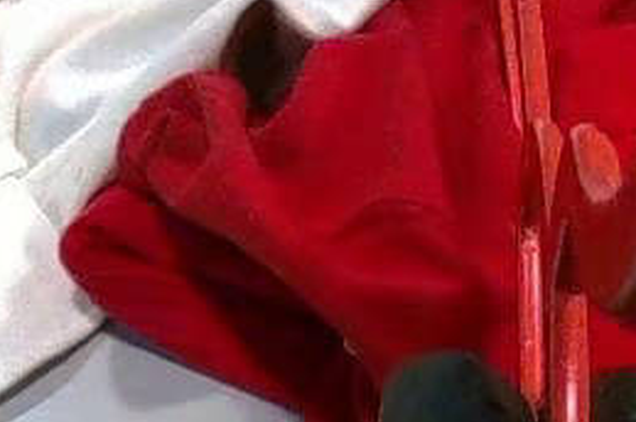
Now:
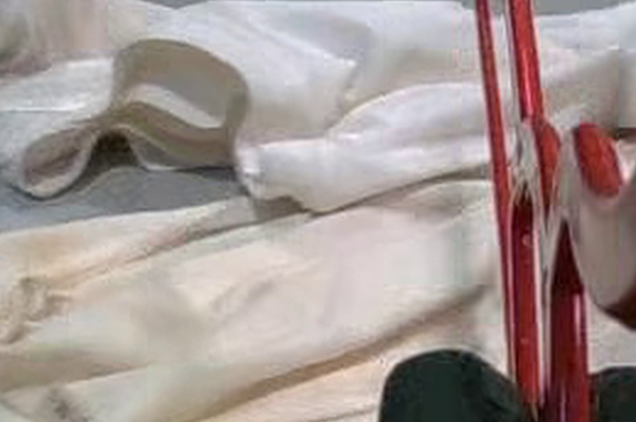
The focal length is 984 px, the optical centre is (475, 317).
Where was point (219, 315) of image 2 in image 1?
out of view
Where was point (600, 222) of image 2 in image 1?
on the gripper
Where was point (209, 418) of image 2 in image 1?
out of view
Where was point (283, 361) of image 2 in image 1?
out of view
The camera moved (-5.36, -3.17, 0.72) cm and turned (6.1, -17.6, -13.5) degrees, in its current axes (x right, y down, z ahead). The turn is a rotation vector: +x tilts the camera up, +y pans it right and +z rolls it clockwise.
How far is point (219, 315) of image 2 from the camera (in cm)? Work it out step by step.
Same point in image 1: out of view, so can't triangulate
Estimated depth ≈ 26.9 cm
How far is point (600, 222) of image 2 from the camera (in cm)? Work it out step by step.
Same point in image 1: it moves with the camera, so can't triangulate
Estimated depth ≈ 6.4 cm
